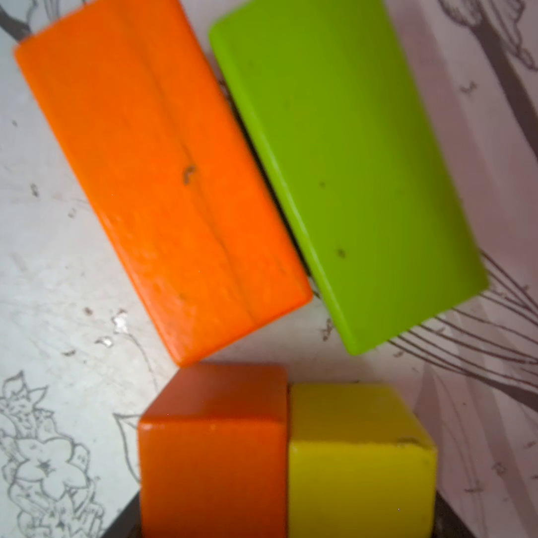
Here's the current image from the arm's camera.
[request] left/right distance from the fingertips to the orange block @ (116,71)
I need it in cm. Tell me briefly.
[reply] For the orange block @ (116,71): 2.9 centimetres to the left.
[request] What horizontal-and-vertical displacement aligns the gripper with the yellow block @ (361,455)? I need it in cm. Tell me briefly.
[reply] You'd go 1.4 centimetres to the right and 3.2 centimetres up.
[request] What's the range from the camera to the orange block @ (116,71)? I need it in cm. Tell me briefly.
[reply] Around 5.7 centimetres.
